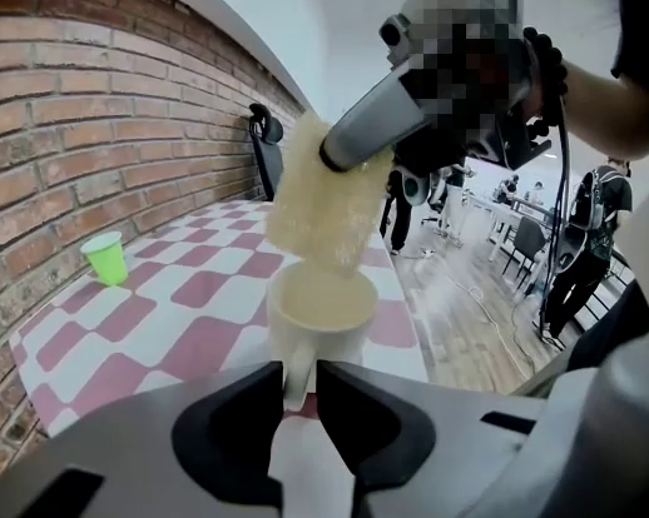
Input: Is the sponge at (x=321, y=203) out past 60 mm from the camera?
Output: yes
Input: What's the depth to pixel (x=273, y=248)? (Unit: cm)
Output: approximately 39.0 cm
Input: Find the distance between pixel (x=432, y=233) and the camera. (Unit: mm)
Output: approximately 3335 mm
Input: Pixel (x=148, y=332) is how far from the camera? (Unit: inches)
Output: approximately 6.4 in
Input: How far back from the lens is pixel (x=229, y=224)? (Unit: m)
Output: approximately 0.490 m
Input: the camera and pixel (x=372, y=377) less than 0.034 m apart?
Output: no
